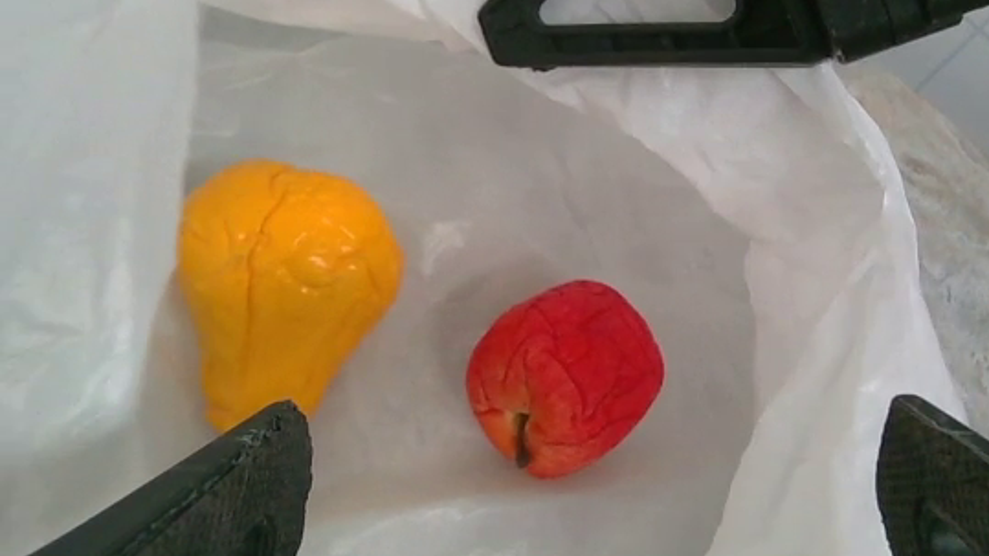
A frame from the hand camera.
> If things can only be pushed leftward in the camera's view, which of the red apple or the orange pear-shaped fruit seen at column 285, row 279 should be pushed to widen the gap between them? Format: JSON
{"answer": "the orange pear-shaped fruit"}
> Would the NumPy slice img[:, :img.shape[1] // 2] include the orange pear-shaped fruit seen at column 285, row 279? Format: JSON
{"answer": "yes"}
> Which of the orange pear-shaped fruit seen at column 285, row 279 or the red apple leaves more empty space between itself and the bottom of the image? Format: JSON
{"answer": "the orange pear-shaped fruit"}
